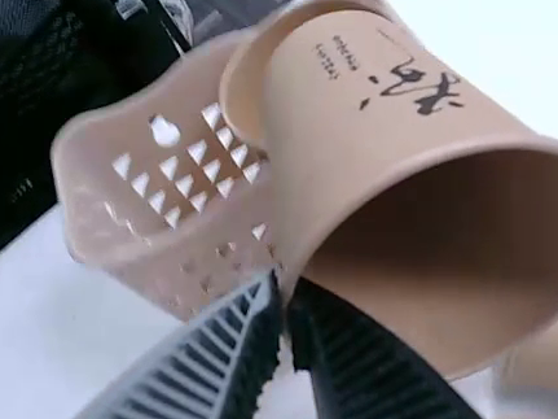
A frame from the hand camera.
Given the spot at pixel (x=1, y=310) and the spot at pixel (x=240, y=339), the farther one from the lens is the spot at pixel (x=1, y=310).
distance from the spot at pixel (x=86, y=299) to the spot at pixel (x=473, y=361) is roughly 280 mm
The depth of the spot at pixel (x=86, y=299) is 380 mm.
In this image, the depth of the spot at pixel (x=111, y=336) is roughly 367 mm.
